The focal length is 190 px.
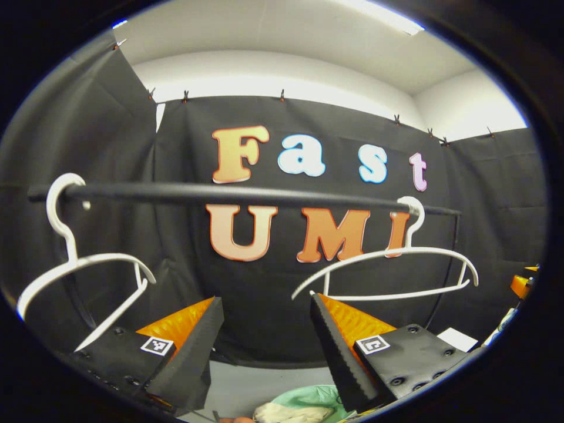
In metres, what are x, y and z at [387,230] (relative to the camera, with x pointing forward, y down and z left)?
(0.801, 0.102, -0.511)

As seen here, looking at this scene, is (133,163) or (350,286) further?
(350,286)

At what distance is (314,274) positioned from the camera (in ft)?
2.738

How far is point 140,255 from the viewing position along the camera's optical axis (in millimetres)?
586

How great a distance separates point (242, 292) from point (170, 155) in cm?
85.0

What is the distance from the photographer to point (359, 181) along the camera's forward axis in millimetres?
856

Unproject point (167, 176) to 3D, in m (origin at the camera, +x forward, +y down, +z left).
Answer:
(0.772, -0.196, 0.552)

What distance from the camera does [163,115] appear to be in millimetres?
776

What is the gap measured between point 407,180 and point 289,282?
906 mm

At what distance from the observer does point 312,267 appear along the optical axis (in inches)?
32.84

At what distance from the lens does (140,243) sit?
0.605m

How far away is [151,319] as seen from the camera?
1.775ft

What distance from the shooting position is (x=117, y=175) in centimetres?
48.9

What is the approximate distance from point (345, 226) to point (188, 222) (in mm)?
733

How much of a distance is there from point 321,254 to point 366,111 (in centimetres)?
101.5

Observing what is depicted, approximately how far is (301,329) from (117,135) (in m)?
1.370

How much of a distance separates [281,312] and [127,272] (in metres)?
0.746

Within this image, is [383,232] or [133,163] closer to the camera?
[133,163]

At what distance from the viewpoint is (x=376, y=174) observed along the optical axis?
33.81 inches

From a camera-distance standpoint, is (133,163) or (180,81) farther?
(180,81)

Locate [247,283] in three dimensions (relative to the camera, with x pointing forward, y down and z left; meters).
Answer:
(0.809, 0.383, 0.156)
